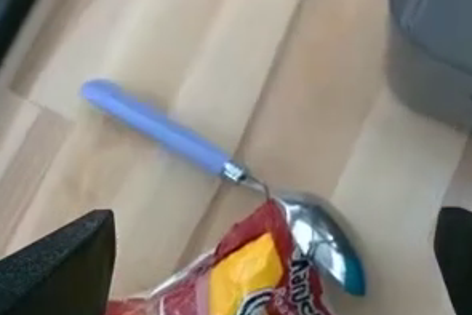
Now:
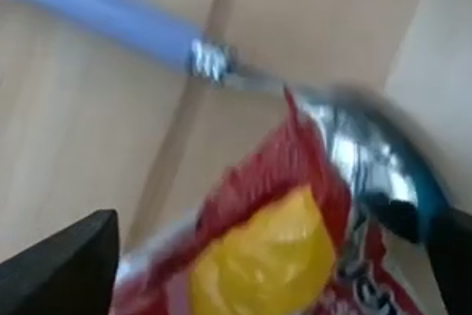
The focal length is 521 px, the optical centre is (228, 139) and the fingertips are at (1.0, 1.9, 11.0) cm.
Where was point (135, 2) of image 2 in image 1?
[197, 137]
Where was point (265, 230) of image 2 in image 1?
[246, 254]
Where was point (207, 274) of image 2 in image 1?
[217, 275]
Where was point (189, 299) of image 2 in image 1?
[207, 287]
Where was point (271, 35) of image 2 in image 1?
[270, 162]
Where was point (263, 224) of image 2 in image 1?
[246, 251]
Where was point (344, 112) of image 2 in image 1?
[306, 209]
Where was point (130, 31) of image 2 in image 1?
[192, 152]
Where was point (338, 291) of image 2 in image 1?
[289, 306]
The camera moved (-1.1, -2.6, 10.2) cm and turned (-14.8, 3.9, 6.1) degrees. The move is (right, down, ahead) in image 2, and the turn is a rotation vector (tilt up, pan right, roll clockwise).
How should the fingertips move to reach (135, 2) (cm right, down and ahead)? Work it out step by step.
Match in image 1: (197, 137)
Lens distortion: small
Corrected for the turn = (197, 137) rotated by (14.8, -3.9, -6.1) degrees = (152, 4)
Disparity in x = 152 - 135 = 17 px
Pixels from centre = 152 - 228 = -76 px
Depth = (focal length * move right - pixels from centre * move ahead) / disparity = (521 * (-1.1) - (-76) * 10.2) / 17 = (-573.1 - (-775.2)) / 17 = 202.1 / 17 = 11.9 cm
Right of the camera = (x - centre x) * depth / focal length = (135 - 228) * 11.9 / 521 = -2.1 cm
Down from the camera = (y - centre y) * depth / focal length = (2 - 139) * 11.9 / 521 = -3.1 cm
Offset = (right, down, depth) - fingertips = (-2.1, -3.1, 11.9) - (1.0, 1.9, 11.0) = (-3.1, -5.0, 0.9) cm
Is that point where the fingertips would close? no
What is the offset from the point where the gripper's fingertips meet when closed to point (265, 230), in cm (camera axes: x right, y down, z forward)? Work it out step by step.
Match in image 1: (246, 254)
Lens distortion: small
Corrected for the turn = (246, 254) rotated by (14.8, -3.9, -6.1) degrees = (215, 117)
Disparity in y = 117 - 230 = -113 px
Pixels from centre = 117 - 139 = -22 px
Depth = (focal length * move down - pixels from centre * move ahead) / disparity = (521 * (-2.6) - (-22) * 10.2) / (-113) = (-1354.6 - (-224.4)) / (-113) = -1130.2 / (-113) = 10.0 cm
Right of the camera = (x - centre x) * depth / focal length = (265 - 228) * 10.0 / 521 = 0.7 cm
Down from the camera = (y - centre y) * depth / focal length = (230 - 139) * 10.0 / 521 = 1.7 cm
Offset = (right, down, depth) - fingertips = (0.7, 1.7, 10.0) - (1.0, 1.9, 11.0) = (-0.3, -0.2, -1.0) cm
Is that point where the fingertips would close? yes
